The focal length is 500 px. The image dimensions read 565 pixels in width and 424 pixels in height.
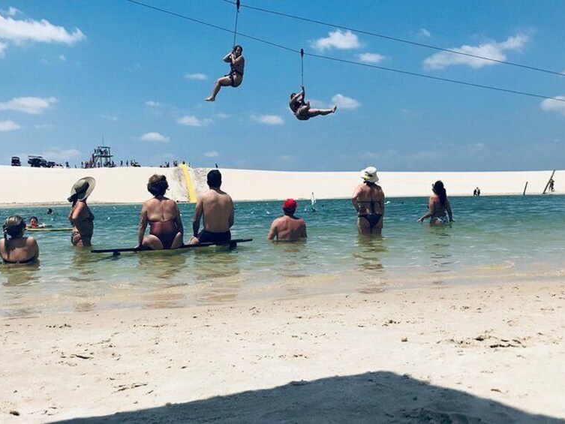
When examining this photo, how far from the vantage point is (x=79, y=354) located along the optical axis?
3.91m

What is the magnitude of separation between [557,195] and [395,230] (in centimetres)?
5118

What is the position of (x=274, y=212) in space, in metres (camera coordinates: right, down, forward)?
(-0.59, 0.06, 36.22)

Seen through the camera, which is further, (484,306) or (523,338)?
(484,306)

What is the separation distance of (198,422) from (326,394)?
2.49 feet

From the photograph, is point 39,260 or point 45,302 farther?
point 39,260

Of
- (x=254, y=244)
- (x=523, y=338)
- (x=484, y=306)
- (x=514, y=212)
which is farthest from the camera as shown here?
(x=514, y=212)

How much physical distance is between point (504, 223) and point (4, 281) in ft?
55.0

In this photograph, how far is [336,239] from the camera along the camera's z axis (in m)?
13.4

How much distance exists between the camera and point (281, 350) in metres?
3.85

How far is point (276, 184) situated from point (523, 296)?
231 feet

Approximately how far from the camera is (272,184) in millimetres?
75741

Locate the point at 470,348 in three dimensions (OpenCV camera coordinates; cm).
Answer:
(138, 101, 372)

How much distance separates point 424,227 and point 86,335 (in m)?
13.4

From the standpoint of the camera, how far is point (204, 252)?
422 inches

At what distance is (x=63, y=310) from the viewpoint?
19.2 feet

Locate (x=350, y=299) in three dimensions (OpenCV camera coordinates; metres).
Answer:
(0.80, 1.03, 5.90)

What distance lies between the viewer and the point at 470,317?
15.5ft

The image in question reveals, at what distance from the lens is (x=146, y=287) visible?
281 inches

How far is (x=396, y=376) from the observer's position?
318cm

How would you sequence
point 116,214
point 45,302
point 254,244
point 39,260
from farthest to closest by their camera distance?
point 116,214 > point 254,244 > point 39,260 > point 45,302

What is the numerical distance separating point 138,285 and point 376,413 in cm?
531

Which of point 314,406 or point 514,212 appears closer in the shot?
point 314,406
